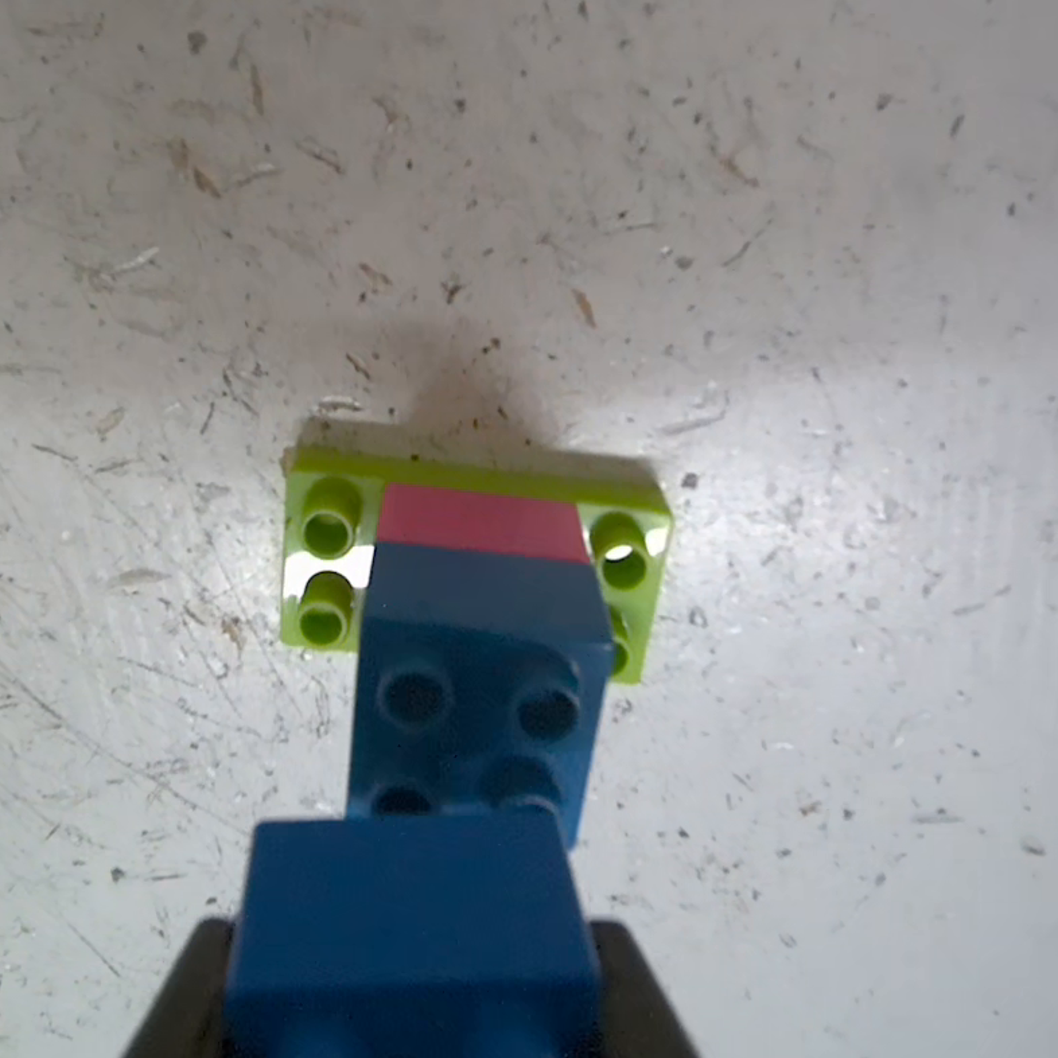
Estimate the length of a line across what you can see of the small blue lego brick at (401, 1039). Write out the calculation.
Real size ~ 2.9 cm
Endpoints: (230, 1039), (594, 1039)
Size in pixels = 594 - 230 = 364 px
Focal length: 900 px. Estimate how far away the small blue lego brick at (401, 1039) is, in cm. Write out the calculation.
Distance = focal length * real size / size in pixels = 900 * 2.9 / 364 = 7.2 cm
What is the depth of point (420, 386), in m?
0.148
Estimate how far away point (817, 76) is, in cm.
12.9
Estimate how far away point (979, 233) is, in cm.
13.6
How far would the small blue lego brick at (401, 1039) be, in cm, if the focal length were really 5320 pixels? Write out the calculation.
Distance = focal length * real size / size in pixels = 5320 * 2.9 / 364 = 42.4 cm
